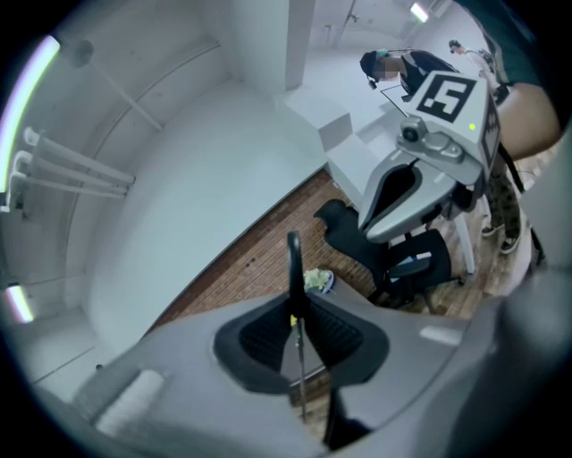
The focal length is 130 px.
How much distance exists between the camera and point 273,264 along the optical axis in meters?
1.19

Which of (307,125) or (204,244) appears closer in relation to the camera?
(307,125)

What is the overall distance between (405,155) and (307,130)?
3.649ft

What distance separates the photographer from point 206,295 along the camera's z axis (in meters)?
1.14

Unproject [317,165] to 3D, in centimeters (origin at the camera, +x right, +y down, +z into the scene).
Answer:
(24.1, -53.8, 110.4)

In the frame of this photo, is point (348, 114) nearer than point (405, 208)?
No

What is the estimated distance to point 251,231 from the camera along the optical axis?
1.19m

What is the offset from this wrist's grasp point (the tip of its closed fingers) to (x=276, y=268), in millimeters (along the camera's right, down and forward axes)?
(-130, 322, 1082)

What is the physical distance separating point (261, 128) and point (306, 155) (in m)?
0.51

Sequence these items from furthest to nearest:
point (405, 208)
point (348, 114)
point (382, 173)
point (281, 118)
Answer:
1. point (281, 118)
2. point (348, 114)
3. point (382, 173)
4. point (405, 208)

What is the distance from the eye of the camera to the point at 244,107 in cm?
109.0

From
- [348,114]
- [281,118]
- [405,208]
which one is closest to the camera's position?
[405,208]

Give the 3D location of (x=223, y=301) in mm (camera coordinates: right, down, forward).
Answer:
(-648, 721, 1152)

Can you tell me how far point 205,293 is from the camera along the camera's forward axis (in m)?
1.14

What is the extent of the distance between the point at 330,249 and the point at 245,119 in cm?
151.3

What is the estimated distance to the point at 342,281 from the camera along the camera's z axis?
2.468 ft

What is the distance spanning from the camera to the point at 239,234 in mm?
1046

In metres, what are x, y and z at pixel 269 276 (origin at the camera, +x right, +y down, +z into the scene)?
(-0.188, 0.452, 1.186)

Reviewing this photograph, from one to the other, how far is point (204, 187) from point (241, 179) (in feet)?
1.14

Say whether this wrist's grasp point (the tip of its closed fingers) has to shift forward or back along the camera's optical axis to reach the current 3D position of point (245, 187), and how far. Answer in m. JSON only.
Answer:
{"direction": "forward", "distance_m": 0.947}

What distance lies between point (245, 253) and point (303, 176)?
2.784 feet

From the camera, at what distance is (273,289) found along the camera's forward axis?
1.18 metres

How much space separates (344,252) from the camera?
852 millimetres

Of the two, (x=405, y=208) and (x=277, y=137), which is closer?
(x=405, y=208)

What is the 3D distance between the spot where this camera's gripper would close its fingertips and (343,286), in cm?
72.5

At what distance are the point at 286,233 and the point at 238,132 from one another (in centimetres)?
106.2

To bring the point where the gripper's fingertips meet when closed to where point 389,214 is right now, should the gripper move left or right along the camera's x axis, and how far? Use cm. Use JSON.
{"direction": "right", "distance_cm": 8.7}
